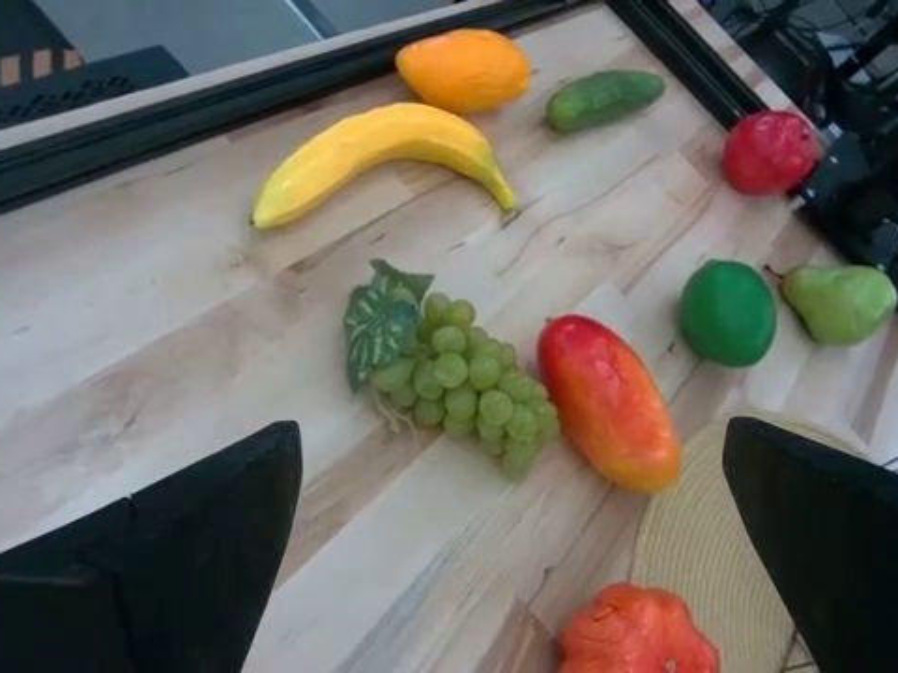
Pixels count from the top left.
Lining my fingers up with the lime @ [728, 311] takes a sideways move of 0.19 m to the right.
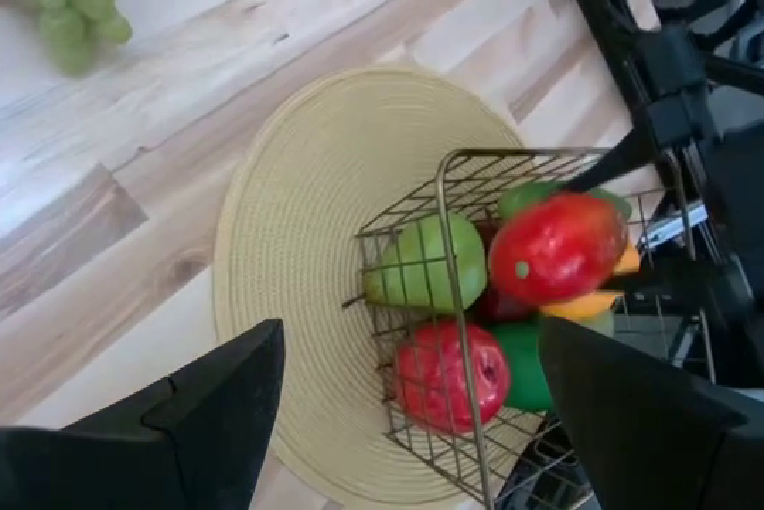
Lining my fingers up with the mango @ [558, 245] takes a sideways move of 0.09 m to the right.
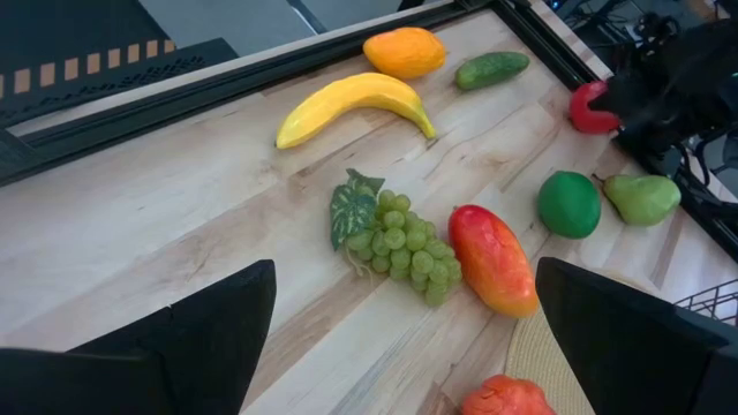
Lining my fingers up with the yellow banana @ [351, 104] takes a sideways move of 0.03 m to the left.
